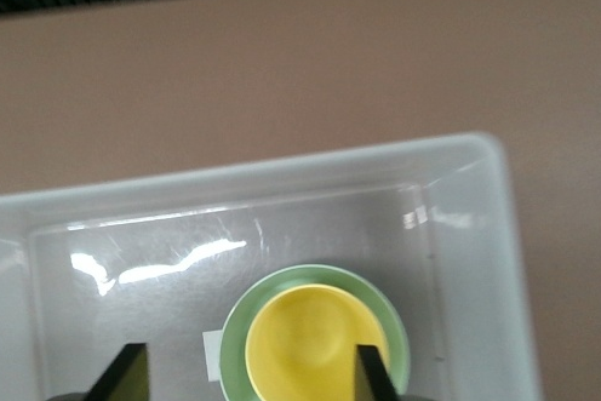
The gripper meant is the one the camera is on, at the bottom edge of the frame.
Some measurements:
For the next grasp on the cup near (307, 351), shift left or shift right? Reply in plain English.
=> Relative to the end effector, the cup near (307, 351) falls on the right.
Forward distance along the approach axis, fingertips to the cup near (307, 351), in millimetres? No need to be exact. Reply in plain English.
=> In the pointing direction, the distance still to close between the jaws and the cup near (307, 351) is 165 millimetres.
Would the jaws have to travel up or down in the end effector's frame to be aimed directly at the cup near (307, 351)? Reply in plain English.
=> To aim directly at the cup near (307, 351), the end effector must shift, in its own frame, down.
